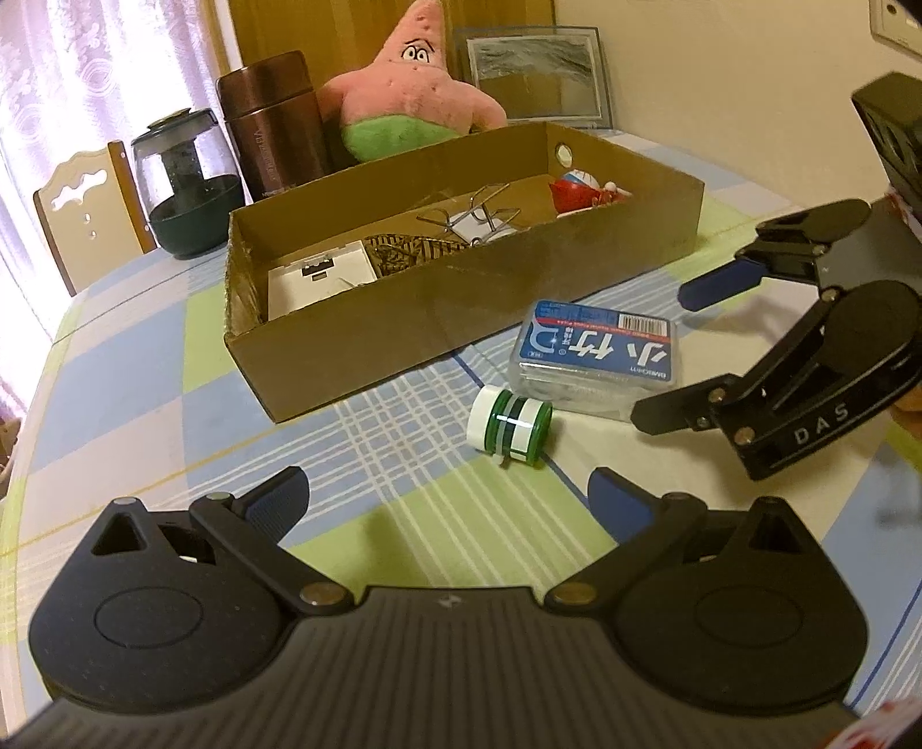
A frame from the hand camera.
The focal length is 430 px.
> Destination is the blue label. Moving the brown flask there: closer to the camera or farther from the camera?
Closer
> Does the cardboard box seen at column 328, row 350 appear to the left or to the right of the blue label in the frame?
Left
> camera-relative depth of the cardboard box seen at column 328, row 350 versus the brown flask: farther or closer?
Closer
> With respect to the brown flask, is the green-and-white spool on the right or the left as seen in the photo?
Right
